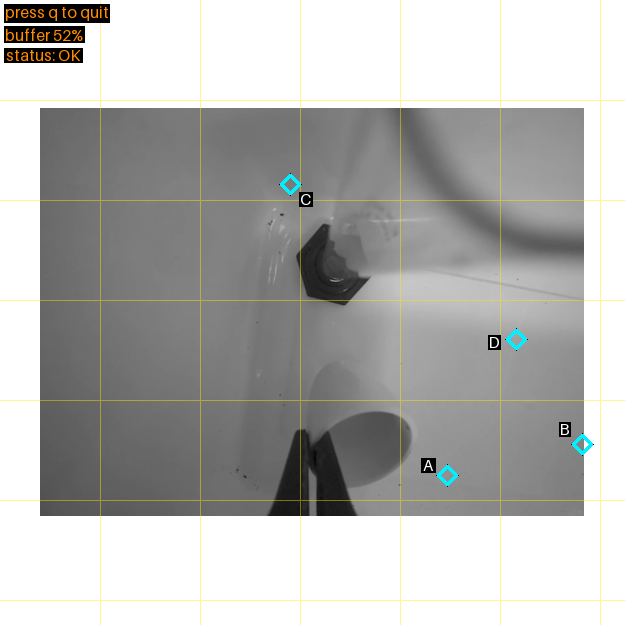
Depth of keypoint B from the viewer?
157 mm.

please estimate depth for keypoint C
124 mm.

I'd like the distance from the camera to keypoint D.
141 mm.

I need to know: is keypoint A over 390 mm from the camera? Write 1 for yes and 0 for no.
0

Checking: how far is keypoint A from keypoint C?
206 mm.

